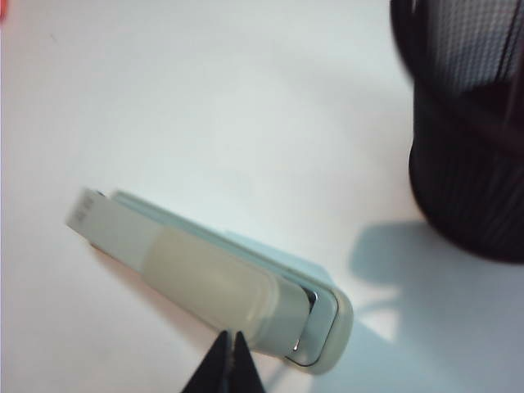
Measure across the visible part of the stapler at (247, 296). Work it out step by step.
True size ~ 15.5 cm
Edge pixels: (70, 214), (346, 343)
Size in the image = sqrt((346 - 70)**2 + (343 - 214)**2) = 305 px
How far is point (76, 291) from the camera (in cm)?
22.6
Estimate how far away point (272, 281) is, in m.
0.12
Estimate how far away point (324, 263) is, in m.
0.17
